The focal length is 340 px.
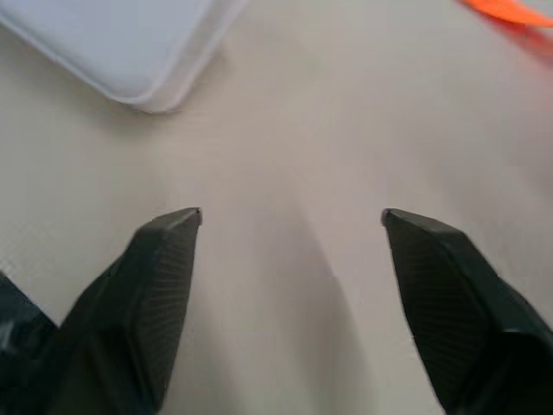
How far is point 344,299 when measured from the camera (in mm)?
118

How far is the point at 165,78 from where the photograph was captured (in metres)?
0.122

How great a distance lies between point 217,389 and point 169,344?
0.038 m

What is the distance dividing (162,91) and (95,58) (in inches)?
1.02

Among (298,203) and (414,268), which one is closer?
(414,268)

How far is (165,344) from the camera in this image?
0.070 metres

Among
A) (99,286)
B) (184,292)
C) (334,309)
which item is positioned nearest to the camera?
(99,286)

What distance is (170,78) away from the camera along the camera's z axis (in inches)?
4.87

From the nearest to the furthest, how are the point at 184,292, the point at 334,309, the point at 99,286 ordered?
the point at 99,286, the point at 184,292, the point at 334,309

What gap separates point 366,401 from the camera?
10.0 centimetres

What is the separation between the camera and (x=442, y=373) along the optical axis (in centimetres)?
6.8

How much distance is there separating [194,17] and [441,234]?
0.105 m

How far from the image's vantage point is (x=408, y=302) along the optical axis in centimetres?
8.3

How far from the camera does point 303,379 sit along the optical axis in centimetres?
10.4

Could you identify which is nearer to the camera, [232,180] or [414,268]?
[414,268]

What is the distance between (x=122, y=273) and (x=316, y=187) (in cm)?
9.3

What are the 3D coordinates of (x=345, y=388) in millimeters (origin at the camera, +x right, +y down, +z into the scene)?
(22, 55, 103)

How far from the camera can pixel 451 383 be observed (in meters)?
0.065

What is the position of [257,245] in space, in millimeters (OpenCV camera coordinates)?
(-5, 14, 125)

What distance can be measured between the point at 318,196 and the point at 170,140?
6.6 centimetres

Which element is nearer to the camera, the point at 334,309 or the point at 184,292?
the point at 184,292

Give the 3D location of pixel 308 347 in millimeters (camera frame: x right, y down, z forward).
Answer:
(12, 45, 109)

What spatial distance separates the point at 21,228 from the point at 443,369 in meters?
0.132
